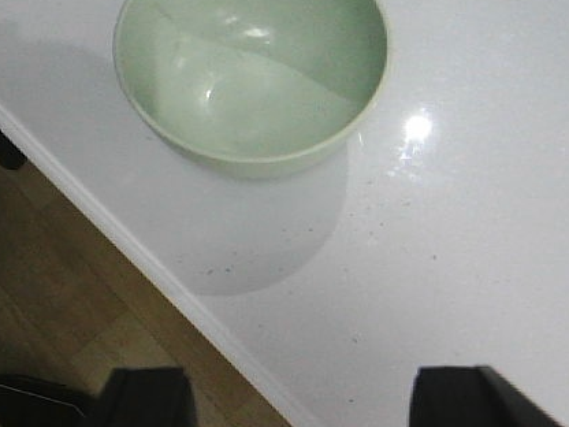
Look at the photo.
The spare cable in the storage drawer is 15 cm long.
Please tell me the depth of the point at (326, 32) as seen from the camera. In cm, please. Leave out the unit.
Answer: 36.7
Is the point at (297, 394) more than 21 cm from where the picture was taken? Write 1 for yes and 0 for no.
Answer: 1
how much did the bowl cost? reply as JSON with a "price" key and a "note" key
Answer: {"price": null, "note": "can't tell the price from a photo"}
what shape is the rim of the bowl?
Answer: The rim is round.
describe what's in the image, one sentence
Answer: An empty pale green bowl sits on a shiny white speckled surface near its edge, with a brown floor below and dark gripper parts at the bottom of the frame.
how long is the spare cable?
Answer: 15 cm long
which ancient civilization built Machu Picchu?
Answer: The Inca built Machu Picchu.
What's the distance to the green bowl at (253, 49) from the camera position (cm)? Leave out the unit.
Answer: 38.3
